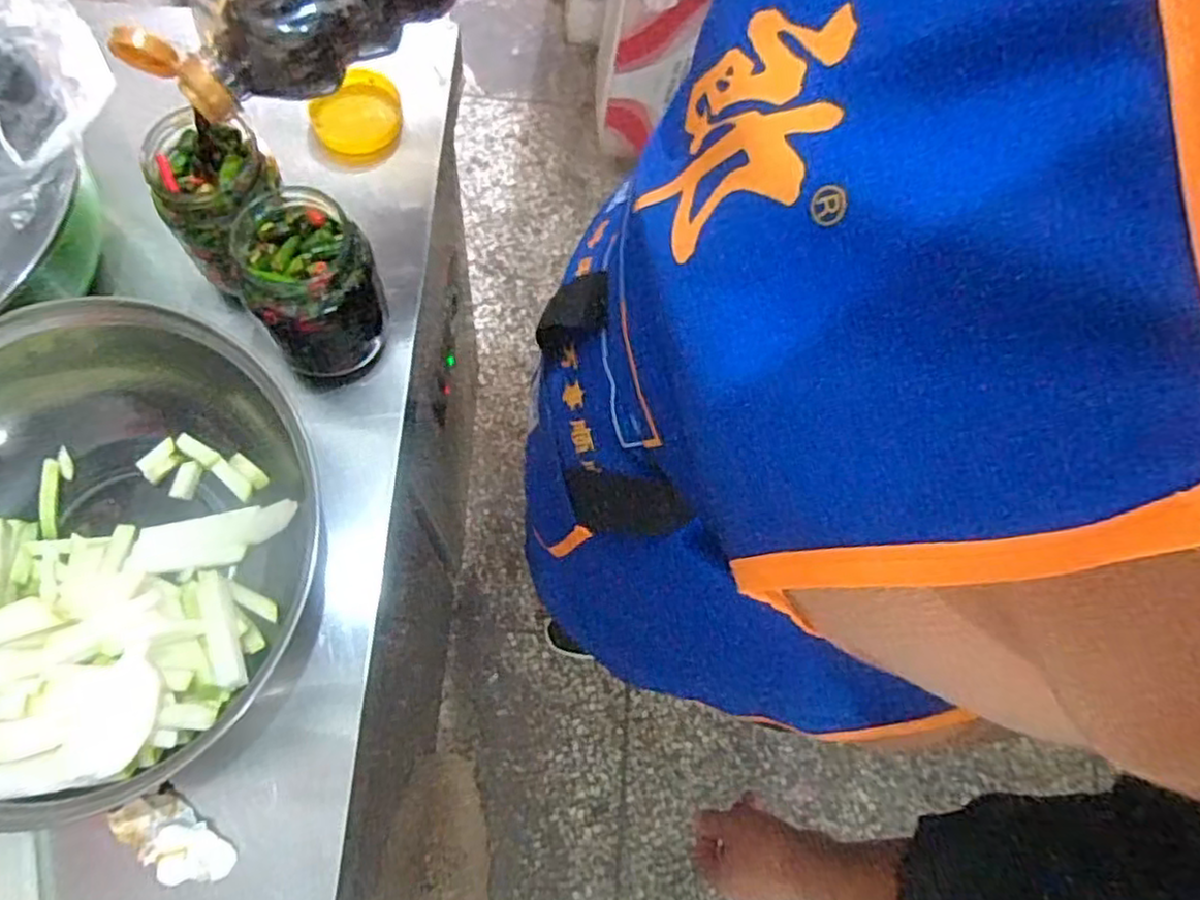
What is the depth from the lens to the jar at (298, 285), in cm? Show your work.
Edges: (252, 202), (373, 363)
Physical span across the view ≈ 12.7 cm
Span in pixels = sqrt((373 - 252)^2 + (363 - 202)^2) = 201 px
Focal length ≈ 740 px
Depth = focal length * physical span / span in pixels = 740 * 12.7 / 201 = 46.8 cm
